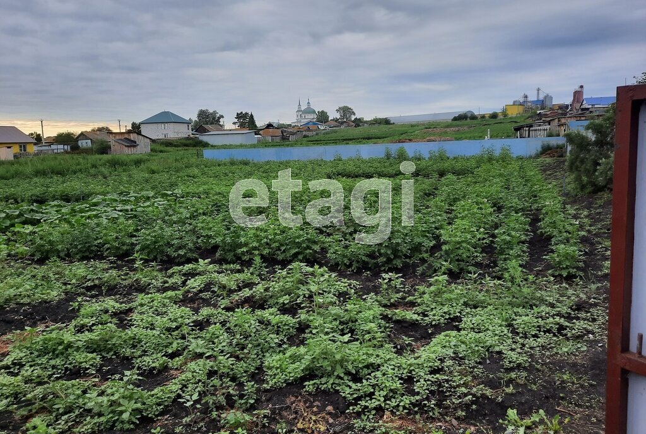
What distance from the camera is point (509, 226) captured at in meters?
6.91

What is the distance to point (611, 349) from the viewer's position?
177cm

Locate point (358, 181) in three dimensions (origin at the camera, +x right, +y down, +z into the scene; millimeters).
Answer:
(1130, -1150, 14055)

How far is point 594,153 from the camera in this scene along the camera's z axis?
414 inches

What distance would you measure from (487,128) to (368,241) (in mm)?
40237

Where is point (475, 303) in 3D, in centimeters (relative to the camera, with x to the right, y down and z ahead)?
(170, 96, 486)

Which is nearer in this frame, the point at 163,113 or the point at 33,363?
the point at 33,363

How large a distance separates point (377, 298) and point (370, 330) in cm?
93

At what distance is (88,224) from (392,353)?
645 cm

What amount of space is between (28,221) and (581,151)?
13546 millimetres

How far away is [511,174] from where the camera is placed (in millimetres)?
13586

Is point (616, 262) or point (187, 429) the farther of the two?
point (187, 429)

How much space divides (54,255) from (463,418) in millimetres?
7152

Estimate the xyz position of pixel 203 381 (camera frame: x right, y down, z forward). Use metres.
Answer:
(-0.99, 1.37, 3.61)

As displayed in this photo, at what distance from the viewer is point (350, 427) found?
306 cm

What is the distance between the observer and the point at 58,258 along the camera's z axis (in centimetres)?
738

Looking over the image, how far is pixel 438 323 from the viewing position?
454cm

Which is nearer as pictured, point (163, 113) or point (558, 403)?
point (558, 403)

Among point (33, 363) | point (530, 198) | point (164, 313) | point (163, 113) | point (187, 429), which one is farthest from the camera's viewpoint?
point (163, 113)

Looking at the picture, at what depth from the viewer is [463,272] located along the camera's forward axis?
5883 mm

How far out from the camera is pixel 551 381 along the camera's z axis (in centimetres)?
344

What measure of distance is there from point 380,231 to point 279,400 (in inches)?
147

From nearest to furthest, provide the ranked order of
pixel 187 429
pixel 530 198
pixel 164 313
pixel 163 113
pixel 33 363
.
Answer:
pixel 187 429 < pixel 33 363 < pixel 164 313 < pixel 530 198 < pixel 163 113
